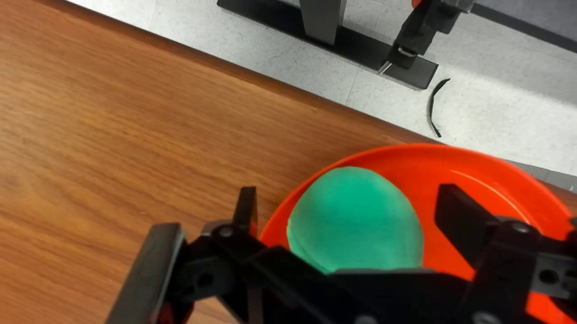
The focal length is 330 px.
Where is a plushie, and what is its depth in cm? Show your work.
Location: (356, 220)
Opposite edges: (287, 222), (417, 216)
Size in the image = √((417 - 287)² + (222 - 216)²) = 130 px
Real size ≈ 6.4 cm
Distance from the camera = focal length × real size / size in the image = 330 × 6.4 / 130 = 16.2 cm
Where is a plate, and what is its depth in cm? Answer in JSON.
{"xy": [451, 162], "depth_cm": 18.7}
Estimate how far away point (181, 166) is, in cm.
21.4
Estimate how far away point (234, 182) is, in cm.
21.2
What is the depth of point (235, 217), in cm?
12.7
